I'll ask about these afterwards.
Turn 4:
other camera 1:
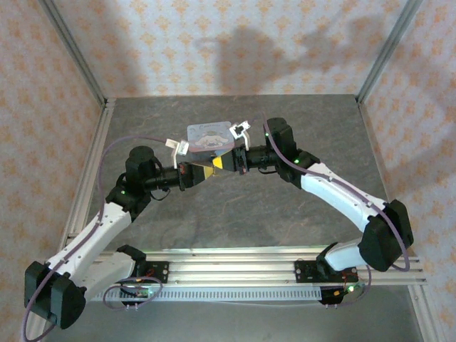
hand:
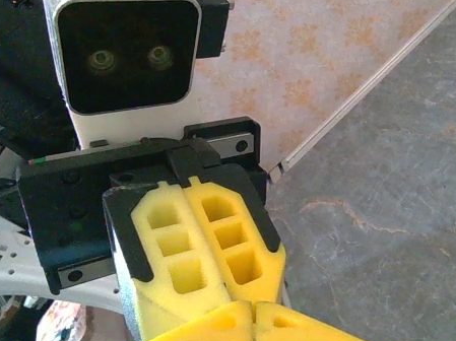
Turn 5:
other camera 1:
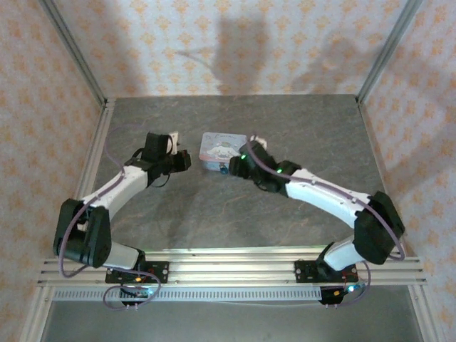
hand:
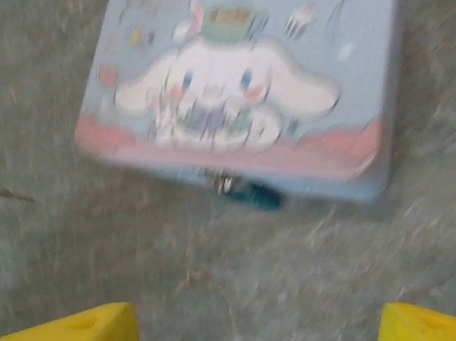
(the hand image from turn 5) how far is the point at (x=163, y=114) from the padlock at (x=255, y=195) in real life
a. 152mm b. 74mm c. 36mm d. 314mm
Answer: b. 74mm
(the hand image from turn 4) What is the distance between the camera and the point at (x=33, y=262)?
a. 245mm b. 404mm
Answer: b. 404mm
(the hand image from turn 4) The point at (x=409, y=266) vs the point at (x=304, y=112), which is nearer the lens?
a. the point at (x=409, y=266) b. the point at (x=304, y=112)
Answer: a. the point at (x=409, y=266)
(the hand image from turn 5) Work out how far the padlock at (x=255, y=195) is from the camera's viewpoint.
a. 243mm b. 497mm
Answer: a. 243mm
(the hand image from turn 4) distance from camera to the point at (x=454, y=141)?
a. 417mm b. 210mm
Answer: a. 417mm
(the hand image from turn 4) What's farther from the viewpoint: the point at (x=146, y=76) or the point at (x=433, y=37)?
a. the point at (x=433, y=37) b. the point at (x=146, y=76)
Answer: a. the point at (x=433, y=37)
